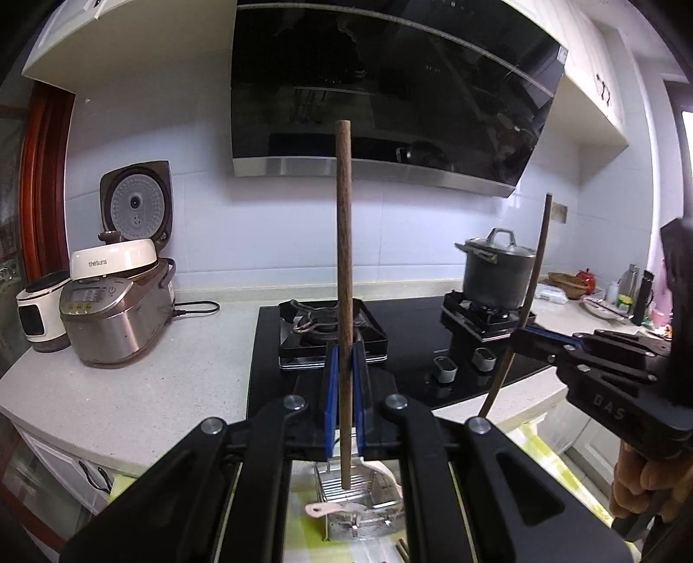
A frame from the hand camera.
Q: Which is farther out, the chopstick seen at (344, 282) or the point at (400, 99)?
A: The point at (400, 99) is the more distant one.
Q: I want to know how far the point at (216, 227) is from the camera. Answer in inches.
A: I'd say 27.8 inches.
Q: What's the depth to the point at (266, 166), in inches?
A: I'd say 23.9 inches.
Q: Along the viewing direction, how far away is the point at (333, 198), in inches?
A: It's about 29.9 inches away.
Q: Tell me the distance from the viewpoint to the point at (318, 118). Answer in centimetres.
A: It's roughly 52.8 centimetres from the lens.
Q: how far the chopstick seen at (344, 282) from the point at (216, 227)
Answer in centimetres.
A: The distance is about 72.3 centimetres.
